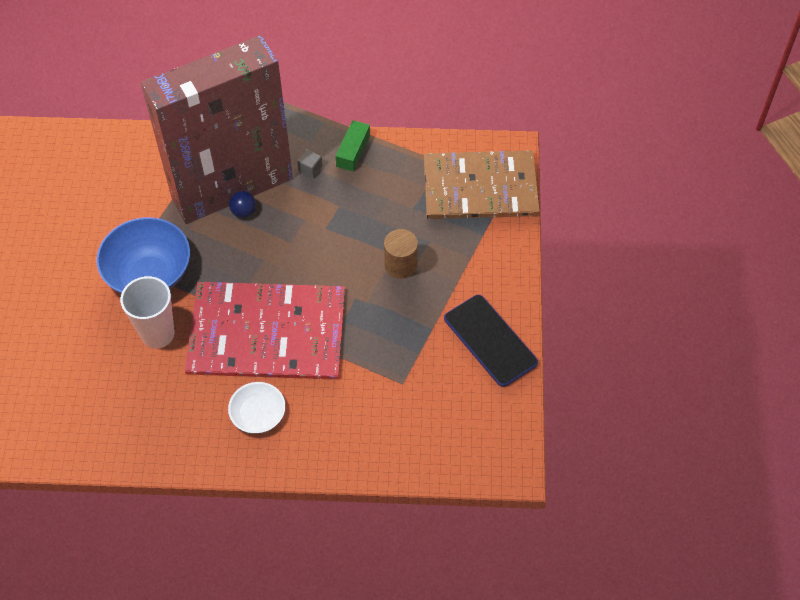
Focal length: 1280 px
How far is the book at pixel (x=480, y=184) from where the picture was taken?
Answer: 204 cm
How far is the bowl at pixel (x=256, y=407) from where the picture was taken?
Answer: 185 cm
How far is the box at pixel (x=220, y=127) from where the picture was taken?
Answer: 187 cm
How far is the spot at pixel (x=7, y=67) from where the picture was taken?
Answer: 336 cm
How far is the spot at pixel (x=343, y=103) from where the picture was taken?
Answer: 329 cm
